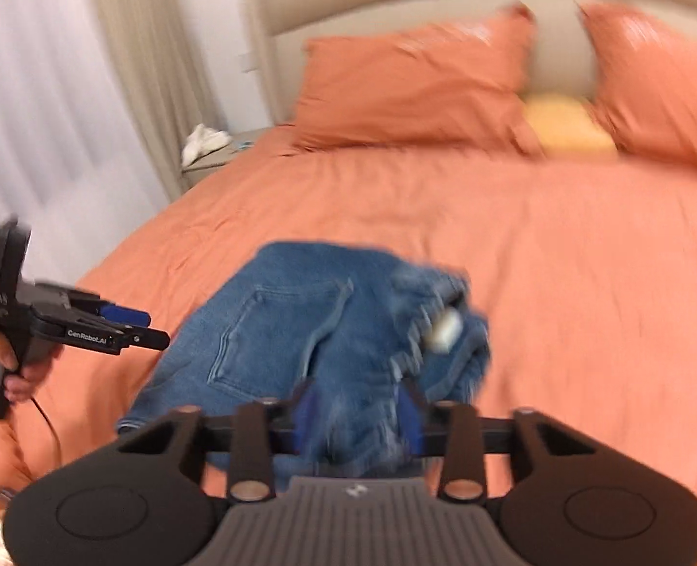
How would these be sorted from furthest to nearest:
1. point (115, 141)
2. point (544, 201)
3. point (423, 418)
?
point (115, 141), point (544, 201), point (423, 418)

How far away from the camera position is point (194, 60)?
1.264 meters

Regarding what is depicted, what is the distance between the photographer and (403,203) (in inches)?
23.00

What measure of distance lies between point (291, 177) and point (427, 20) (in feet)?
1.856

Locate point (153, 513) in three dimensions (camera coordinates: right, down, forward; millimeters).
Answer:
(-33, 38, 44)

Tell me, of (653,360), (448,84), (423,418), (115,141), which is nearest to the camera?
(423,418)

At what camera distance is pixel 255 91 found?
51.07 inches

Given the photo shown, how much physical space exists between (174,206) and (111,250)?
641mm

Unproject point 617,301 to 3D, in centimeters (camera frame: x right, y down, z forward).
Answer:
(29.3, 1.7, 31.4)

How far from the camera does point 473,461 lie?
6.3cm

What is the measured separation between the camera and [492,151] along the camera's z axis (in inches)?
25.60

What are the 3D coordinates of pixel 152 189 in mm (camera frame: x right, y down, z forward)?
(-814, -393, 1303)

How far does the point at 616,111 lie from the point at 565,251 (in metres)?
0.471

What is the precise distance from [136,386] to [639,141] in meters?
0.931

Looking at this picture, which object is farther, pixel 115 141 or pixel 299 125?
pixel 115 141

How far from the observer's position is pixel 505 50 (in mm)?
572

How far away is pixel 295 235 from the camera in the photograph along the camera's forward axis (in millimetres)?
572

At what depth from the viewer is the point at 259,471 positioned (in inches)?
2.39

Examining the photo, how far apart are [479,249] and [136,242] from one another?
0.739m

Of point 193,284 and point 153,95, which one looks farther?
point 153,95

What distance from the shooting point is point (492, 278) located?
39.8cm

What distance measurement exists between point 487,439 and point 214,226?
68.9 cm

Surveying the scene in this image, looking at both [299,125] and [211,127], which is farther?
[211,127]
